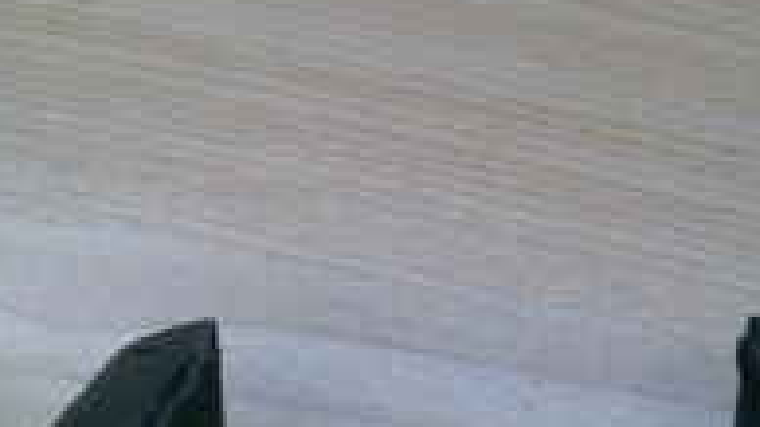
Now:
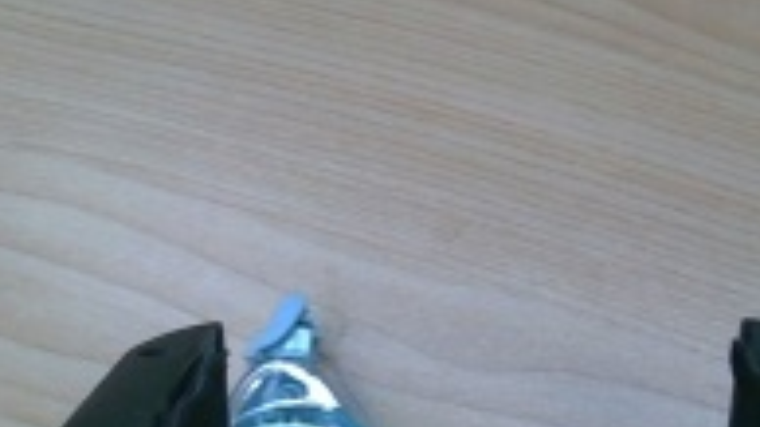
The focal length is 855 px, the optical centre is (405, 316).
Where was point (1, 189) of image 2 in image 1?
out of view
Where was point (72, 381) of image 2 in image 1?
out of view
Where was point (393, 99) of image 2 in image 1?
[16, 11]
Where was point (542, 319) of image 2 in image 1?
[181, 257]
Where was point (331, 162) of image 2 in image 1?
out of view
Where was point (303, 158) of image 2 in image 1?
out of view
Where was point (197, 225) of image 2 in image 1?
out of view
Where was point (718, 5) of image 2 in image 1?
out of view
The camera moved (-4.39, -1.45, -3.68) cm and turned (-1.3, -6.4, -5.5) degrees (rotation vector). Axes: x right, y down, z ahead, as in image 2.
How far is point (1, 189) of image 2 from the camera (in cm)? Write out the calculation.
Match in image 1: out of view, so can't triangulate
Depth ≈ 18.6 cm
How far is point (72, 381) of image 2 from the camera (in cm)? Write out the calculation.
Match in image 1: out of view, so can't triangulate
Depth ≈ 16.2 cm
